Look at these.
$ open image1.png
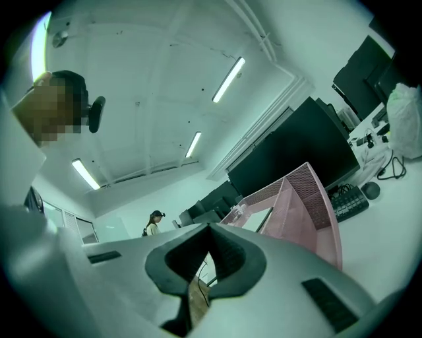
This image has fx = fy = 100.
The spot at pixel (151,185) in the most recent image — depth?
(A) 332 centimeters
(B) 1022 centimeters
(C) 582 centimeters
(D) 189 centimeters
A

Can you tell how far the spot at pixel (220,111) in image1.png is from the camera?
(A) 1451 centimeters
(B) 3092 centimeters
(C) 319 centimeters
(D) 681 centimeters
C

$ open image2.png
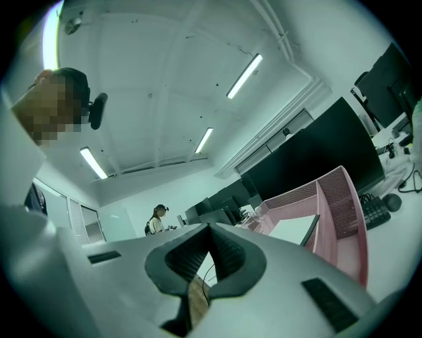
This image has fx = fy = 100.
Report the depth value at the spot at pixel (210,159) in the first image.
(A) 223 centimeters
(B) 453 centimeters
B

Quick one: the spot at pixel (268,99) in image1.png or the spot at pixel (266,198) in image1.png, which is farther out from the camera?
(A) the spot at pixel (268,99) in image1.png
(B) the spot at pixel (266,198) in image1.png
A

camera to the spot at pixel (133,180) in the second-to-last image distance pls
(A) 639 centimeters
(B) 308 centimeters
B

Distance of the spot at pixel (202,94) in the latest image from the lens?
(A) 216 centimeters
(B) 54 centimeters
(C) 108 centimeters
A

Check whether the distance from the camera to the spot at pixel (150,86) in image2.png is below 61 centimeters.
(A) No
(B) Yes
A

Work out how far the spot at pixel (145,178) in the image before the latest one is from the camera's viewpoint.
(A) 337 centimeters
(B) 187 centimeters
A

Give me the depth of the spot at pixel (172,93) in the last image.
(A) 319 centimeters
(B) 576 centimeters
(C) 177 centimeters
C

